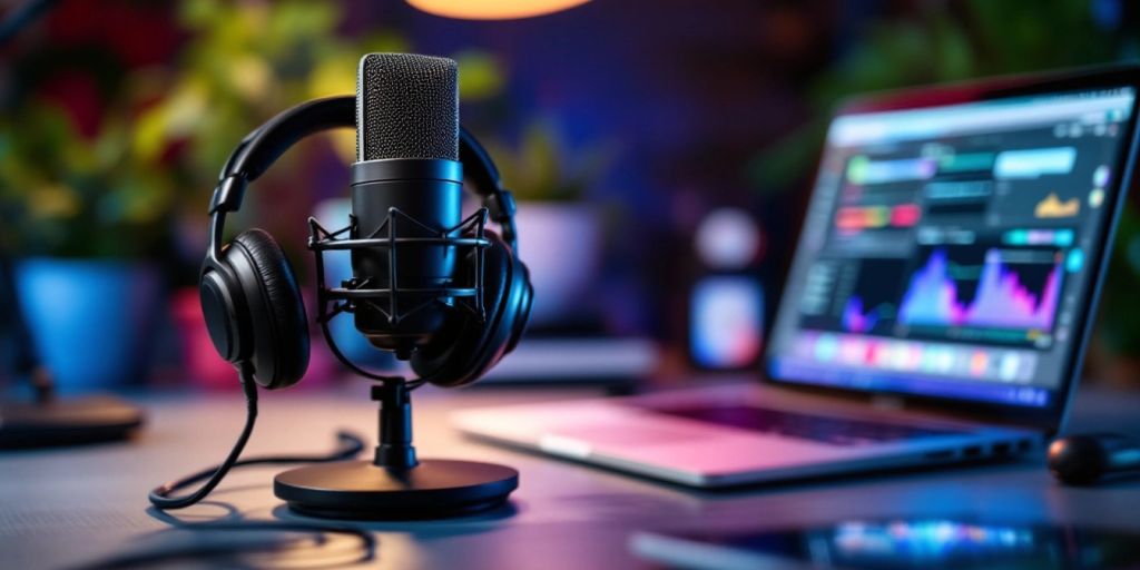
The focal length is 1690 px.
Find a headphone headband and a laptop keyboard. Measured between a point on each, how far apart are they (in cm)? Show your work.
Headphone headband: at (340, 119), depth ≈ 100.4 cm
Laptop keyboard: at (804, 425), depth ≈ 119.0 cm
Gap across the image ≈ 36.0 cm
Depth gap = 119.0 − 100.4 = 18.6 cm
Distance = √(gap across the image² + depth gap²) = √(36.0² + 18.6²) = 40.5 cm
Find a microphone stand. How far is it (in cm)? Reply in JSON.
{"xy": [394, 446], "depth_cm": 97.7}
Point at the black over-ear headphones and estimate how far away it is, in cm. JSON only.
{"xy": [275, 294], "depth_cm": 92.0}
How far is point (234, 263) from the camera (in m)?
0.94
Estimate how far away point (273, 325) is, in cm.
91.9
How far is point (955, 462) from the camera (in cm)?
111.2
